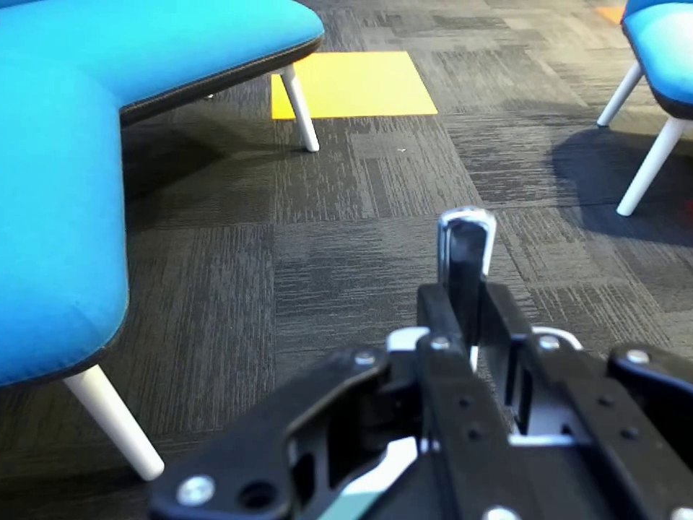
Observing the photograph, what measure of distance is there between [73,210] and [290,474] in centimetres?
78.0

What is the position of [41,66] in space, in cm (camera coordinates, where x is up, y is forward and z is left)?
(38.3, 107.5, 60.3)

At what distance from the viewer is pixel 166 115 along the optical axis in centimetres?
197.0

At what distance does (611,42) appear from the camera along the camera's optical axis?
2610 millimetres

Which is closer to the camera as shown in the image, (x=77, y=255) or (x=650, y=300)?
(x=77, y=255)

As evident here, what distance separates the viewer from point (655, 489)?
0.072 meters

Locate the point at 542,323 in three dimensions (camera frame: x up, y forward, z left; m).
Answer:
(-0.152, 1.242, -0.466)

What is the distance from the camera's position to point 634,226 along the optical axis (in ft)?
4.965

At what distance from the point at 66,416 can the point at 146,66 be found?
759mm

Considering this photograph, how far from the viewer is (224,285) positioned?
134.2 centimetres

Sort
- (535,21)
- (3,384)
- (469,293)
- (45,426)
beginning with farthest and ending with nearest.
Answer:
(535,21) → (45,426) → (3,384) → (469,293)

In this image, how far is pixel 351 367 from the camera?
0.116m

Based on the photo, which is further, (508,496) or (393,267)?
(393,267)

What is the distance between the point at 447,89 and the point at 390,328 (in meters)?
1.316

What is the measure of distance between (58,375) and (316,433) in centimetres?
68.3

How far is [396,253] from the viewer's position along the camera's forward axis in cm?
143.8

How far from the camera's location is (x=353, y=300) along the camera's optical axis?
51.46 inches

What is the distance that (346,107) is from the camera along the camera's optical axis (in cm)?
205.0

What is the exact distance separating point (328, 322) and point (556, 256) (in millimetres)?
650

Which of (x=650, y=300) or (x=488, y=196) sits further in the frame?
(x=488, y=196)

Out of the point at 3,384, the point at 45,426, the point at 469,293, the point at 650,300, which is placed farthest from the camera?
the point at 650,300

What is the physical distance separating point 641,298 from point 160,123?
64.61 inches

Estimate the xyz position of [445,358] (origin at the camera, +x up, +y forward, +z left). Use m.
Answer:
(-0.022, 0.120, -0.023)
